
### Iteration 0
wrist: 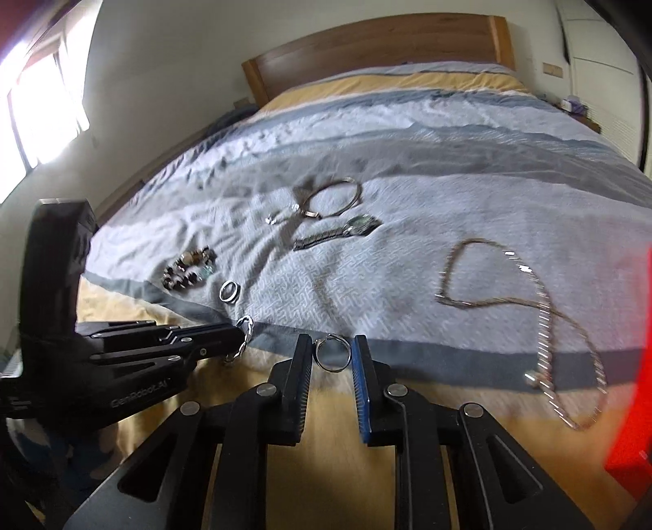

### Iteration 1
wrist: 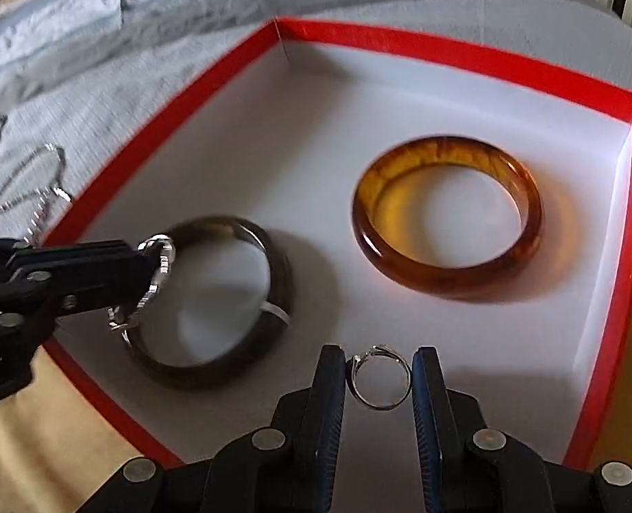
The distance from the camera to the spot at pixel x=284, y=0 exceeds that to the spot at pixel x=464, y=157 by 0.16 m.

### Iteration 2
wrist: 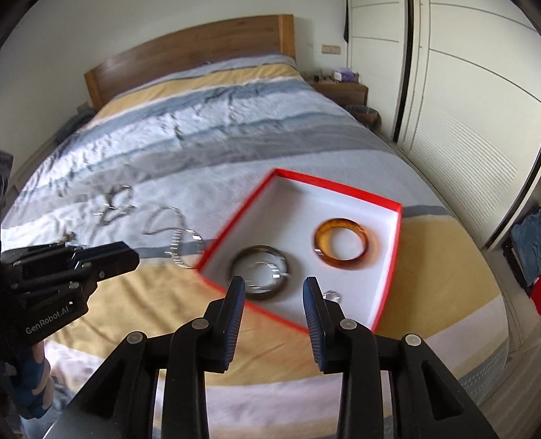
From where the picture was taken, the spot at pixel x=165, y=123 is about 0.73 m away.
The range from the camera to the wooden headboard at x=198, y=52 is 1.29 m.

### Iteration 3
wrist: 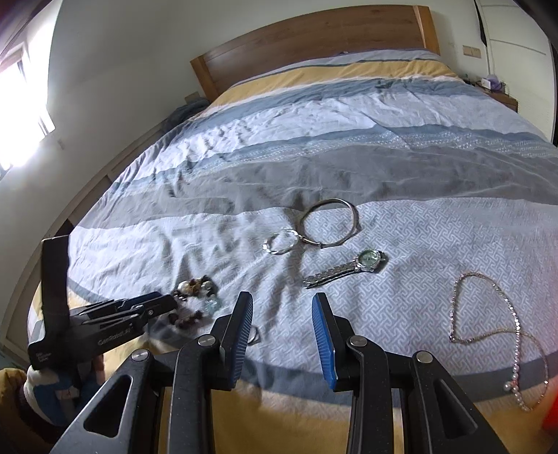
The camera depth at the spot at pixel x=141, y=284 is 0.27 m.
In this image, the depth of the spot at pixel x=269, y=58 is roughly 1.29 m.
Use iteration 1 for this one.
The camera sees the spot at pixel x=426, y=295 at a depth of 0.15 m.
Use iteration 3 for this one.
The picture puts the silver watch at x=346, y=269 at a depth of 0.19 m.
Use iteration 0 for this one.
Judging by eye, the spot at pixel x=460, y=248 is 0.16 m from the camera.
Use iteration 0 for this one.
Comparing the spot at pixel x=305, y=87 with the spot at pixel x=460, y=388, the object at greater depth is the spot at pixel x=305, y=87.
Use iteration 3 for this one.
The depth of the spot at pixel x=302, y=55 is 1.23 m.
